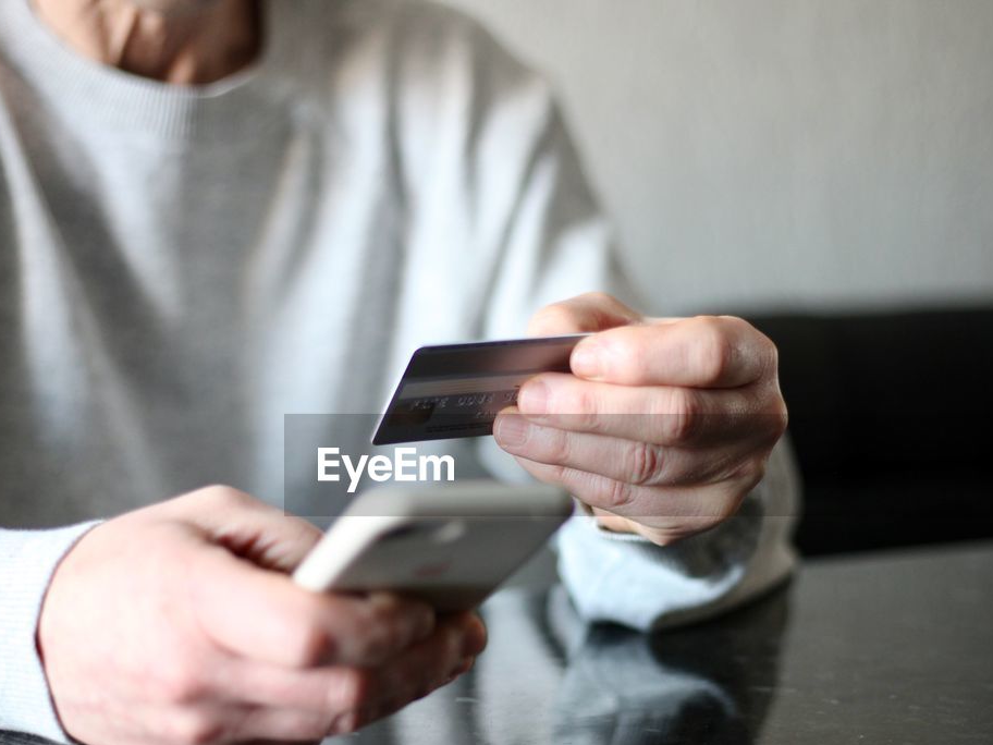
Input: How long is the credit card located at (467, 387) in actual size?
[A] 14 cm
[B] 9 cm
Output: B
Input: Please report the distance between the lens and the white smartphone located at (437, 540).
[A] 13 cm
[B] 22 cm
[C] 60 cm
[D] 36 cm
Output: C
Input: How far away does the credit card located at (467, 387) sit from the point where this was shot?
[A] 117 cm
[B] 73 cm
Output: B
